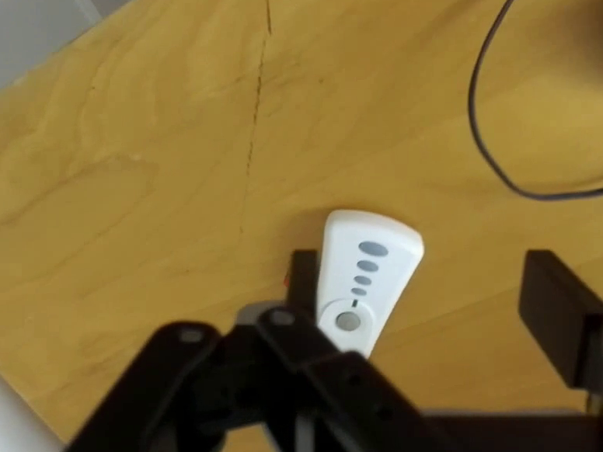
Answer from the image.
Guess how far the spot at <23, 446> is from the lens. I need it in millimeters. 532 mm
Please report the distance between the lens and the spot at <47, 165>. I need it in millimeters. 378 mm
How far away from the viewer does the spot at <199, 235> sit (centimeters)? 38.6 cm
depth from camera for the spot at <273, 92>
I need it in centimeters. 33.3 cm
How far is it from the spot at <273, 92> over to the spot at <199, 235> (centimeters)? 11.3 cm
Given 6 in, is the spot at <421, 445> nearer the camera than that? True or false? true
